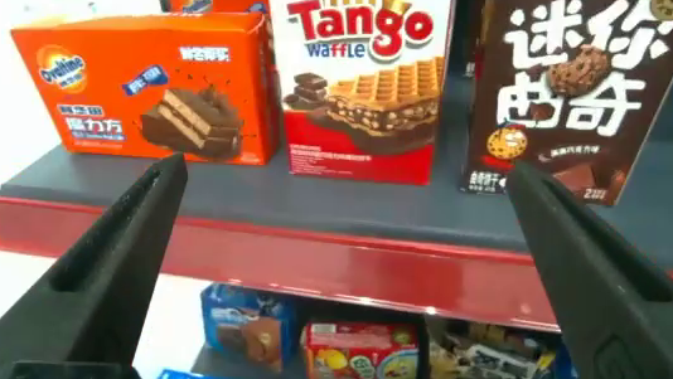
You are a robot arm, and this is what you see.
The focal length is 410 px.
**Please report the distance between the lens and the waffle box at (361, 71). Round it. Use a full sentence.**
From the lens, the waffle box at (361, 71) is about 24 cm away.

**What distance separates the point at (293, 165) from the camera? Round it. Use a full sentence.**
From where the picture was taken, the point at (293, 165) is about 29 cm away.

**Camera-to-point at (590, 33) range? Round it. Tell me briefly.**
The point at (590, 33) sits 20 cm from the camera.

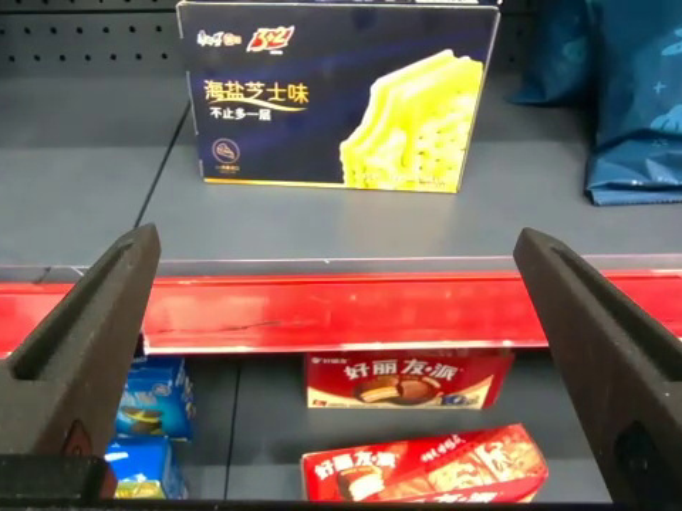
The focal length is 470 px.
**Please report the distance between the lens and the point at (10, 446). Round it. Use a full sentence.**
From the lens, the point at (10, 446) is about 6 cm away.

**What distance separates the cracker box at (331, 97) from the camera? Round it. Use a full sentence.**
From where the picture was taken, the cracker box at (331, 97) is about 27 cm away.

**Camera-to-point at (77, 425) range? Round it. Tell me briefly.**
The point at (77, 425) sits 8 cm from the camera.

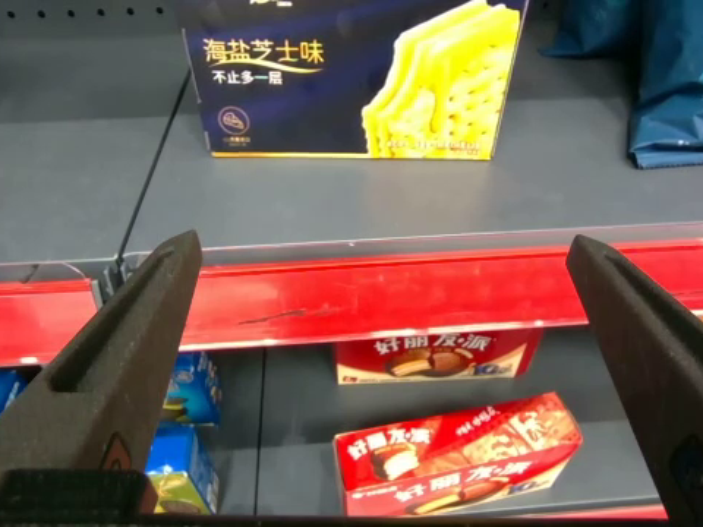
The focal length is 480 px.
**Please report the distance between the lens and the red price rail at (475, 286). Round it. Use a full sentence.**
From the lens, the red price rail at (475, 286) is about 24 cm away.

**What distance separates the point at (489, 62) from the camera? Round it. Use a full sentence.**
From where the picture was taken, the point at (489, 62) is about 25 cm away.

**Camera-to-point at (485, 359) range? Round it. Tell me briefly.**
The point at (485, 359) sits 64 cm from the camera.

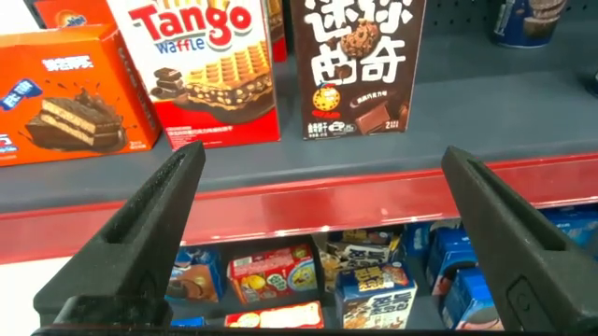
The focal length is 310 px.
**Please report the distance between the lens and the chocolate box at (355, 64). Round it. Use a full sentence.**
From the lens, the chocolate box at (355, 64) is about 22 cm away.

**What distance separates the point at (251, 268) from the camera? Round it. Use a full sentence.**
From where the picture was taken, the point at (251, 268) is about 57 cm away.

**Camera-to-point at (465, 261) range? Round it. Tell me briefly.**
The point at (465, 261) sits 51 cm from the camera.

